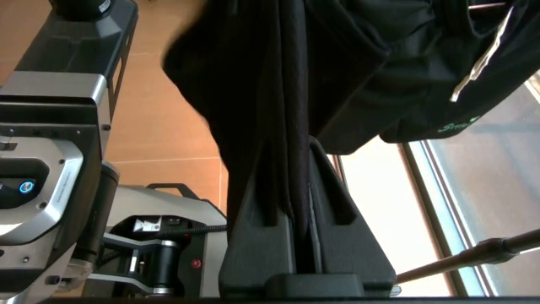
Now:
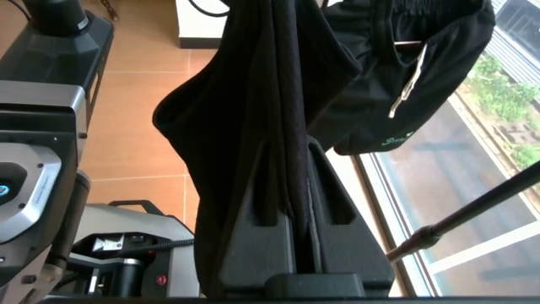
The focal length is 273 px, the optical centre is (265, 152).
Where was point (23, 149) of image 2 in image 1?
[45, 144]
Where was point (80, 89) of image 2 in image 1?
[101, 77]
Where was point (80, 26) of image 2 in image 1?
[102, 8]
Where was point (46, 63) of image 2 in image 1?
[69, 51]
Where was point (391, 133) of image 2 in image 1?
[450, 119]
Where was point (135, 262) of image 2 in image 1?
[172, 244]
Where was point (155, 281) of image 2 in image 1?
[191, 264]
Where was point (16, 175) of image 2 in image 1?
[39, 171]
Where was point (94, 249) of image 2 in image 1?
[135, 230]
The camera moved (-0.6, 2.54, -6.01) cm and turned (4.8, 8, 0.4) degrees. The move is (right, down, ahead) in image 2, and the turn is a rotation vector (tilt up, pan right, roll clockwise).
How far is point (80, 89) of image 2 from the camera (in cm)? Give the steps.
Match in image 1: (101, 77)
Lens distortion: small
Corrected for the turn = (101, 77) rotated by (-4.8, -8, -0.4) degrees = (48, 96)
Shift in x = 48 − 80 = -32 px
Pixels from centre = 48 − 265 = -217 px
Depth = (focal length × move right − pixels from centre × move ahead) / shift = (273 × (-0.6) − (-217) × (-6.01)) / (-32) = (-163.8 − 1304.17) / (-32) = -1467.97 / (-32) = 45.9 cm
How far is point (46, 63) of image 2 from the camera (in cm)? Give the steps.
Match in image 1: (69, 51)
Lens distortion: small
Corrected for the turn = (69, 51) rotated by (-4.8, -8, -0.4) degrees = (11, 68)
Shift in x = 11 − 46 = -35 px
Pixels from centre = 11 − 265 = -254 px
Depth = (focal length × move right − pixels from centre × move ahead) / shift = (273 × (-0.6) − (-254) × (-6.01)) / (-35) = (-163.8 − 1526.54) / (-35) = -1690.34 / (-35) = 48.3 cm
